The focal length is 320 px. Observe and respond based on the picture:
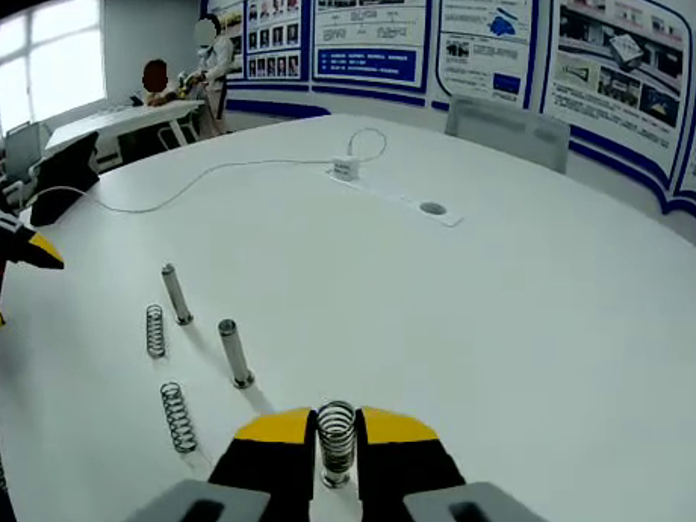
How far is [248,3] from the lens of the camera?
263.3 centimetres

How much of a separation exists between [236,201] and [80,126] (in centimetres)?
253.6

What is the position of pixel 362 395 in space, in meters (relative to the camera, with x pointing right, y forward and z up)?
(0.011, 0.209, -0.094)

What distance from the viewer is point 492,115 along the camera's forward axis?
2.944 ft

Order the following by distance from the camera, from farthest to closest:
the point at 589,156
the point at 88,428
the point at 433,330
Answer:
1. the point at 589,156
2. the point at 433,330
3. the point at 88,428

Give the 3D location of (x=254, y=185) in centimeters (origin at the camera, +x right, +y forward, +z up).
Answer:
(-15.6, 50.9, 12.7)

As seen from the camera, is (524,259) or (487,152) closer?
(524,259)

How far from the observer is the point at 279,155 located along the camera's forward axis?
0.659m

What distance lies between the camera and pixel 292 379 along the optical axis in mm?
217

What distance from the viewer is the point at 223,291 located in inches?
11.45

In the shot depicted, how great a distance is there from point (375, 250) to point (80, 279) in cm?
36.1

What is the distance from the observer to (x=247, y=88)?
10.826ft

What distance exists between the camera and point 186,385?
7.91 inches

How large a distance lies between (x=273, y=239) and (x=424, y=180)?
1.069ft

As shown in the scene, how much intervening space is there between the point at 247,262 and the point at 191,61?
16.065 feet

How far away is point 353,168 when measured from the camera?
1.715 feet

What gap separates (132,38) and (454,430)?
5017mm

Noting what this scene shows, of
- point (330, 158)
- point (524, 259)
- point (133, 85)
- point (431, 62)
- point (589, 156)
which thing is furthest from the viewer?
point (133, 85)

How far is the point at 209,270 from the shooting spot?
1.036 ft

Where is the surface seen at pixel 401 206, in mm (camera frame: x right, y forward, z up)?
(80, 464, 81)

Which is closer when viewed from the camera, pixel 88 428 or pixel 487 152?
pixel 88 428

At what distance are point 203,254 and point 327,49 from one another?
8.989ft

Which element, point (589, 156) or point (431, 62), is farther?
point (431, 62)
